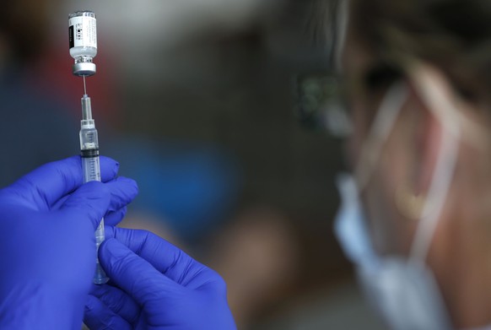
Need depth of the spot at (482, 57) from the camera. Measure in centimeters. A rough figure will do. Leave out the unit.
52
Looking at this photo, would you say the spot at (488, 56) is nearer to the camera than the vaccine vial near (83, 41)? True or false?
False.
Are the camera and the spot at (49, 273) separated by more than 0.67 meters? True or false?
False.
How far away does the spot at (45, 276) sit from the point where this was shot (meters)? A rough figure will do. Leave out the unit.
0.35
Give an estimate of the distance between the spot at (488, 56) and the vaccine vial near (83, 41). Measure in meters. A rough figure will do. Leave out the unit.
0.32
